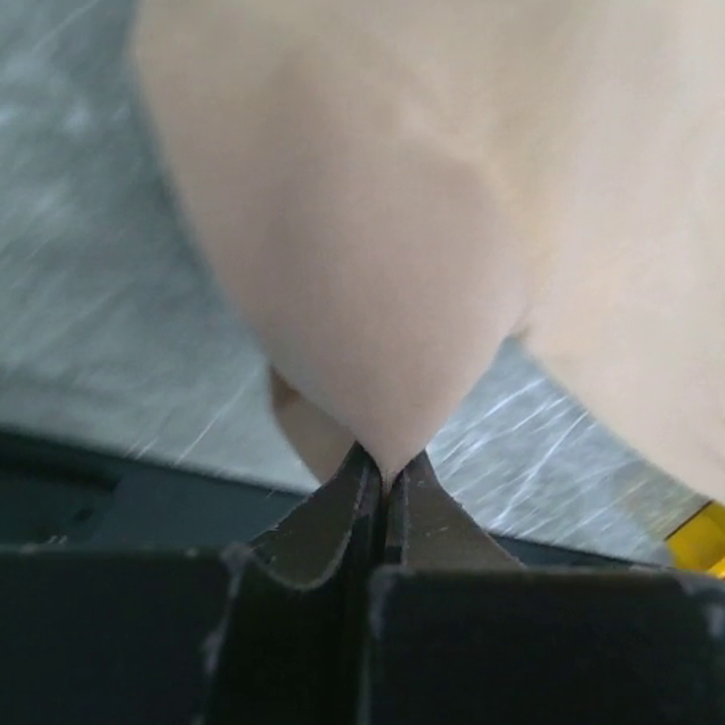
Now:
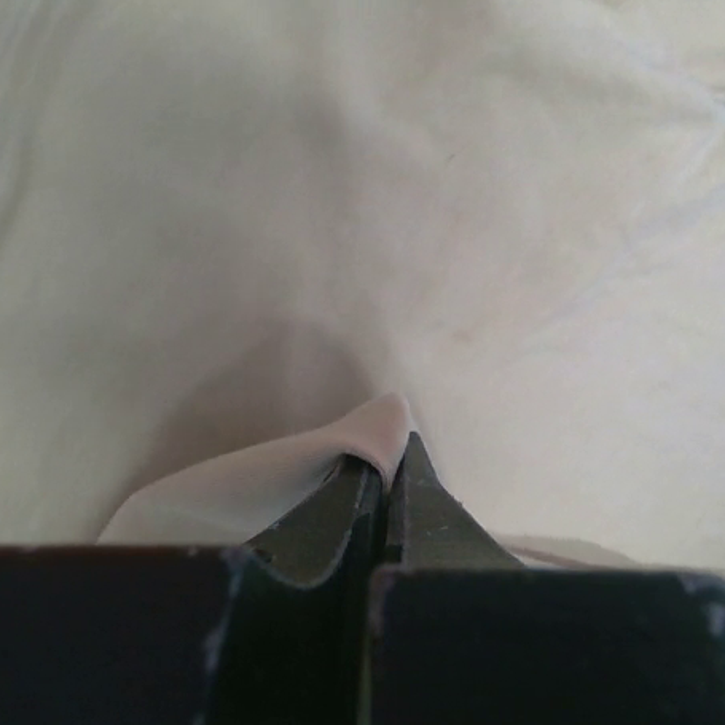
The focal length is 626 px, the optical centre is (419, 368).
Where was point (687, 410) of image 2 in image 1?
out of view
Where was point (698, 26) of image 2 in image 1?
out of view
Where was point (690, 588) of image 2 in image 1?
on the gripper
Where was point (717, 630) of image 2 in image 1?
on the gripper
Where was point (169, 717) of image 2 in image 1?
on the gripper
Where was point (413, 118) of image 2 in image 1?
out of view
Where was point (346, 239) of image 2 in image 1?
out of view
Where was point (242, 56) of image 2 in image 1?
out of view
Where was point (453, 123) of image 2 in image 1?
out of view
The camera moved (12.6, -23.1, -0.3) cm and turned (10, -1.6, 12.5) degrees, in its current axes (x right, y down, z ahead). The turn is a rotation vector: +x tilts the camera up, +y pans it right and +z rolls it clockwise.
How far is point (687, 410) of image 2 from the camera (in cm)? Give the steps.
Same point in image 1: out of view, so can't triangulate
Depth ≈ 34.9 cm
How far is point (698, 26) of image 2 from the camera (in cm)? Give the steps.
Same point in image 1: out of view, so can't triangulate
Depth ≈ 23.9 cm
